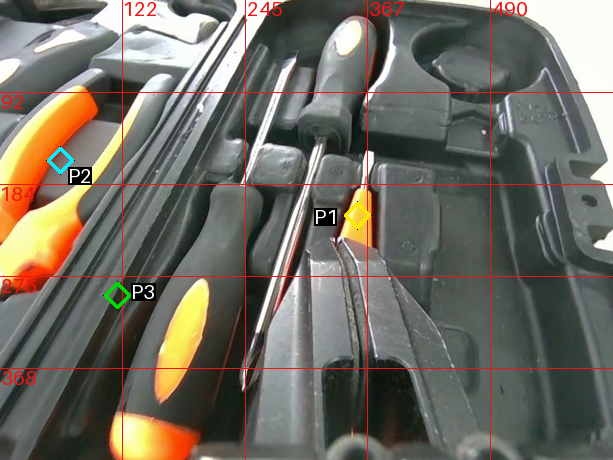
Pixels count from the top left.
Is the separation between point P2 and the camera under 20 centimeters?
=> yep
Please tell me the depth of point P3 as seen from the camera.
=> It's about 10.2 centimeters away.
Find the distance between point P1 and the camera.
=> 12.0 centimeters from the camera.
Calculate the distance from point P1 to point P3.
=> About 7.3 centimeters.
